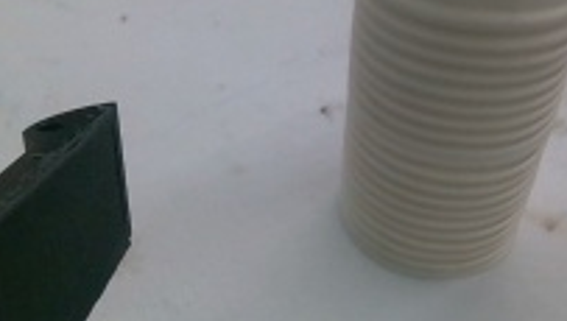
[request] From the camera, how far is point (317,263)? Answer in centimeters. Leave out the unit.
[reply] 23.0
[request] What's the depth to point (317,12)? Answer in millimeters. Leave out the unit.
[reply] 389
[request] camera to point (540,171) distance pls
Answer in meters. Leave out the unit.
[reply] 0.270
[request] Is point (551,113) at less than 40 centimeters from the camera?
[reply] Yes
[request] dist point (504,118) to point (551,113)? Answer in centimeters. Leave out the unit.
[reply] 2.5
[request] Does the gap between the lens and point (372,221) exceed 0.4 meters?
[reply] No
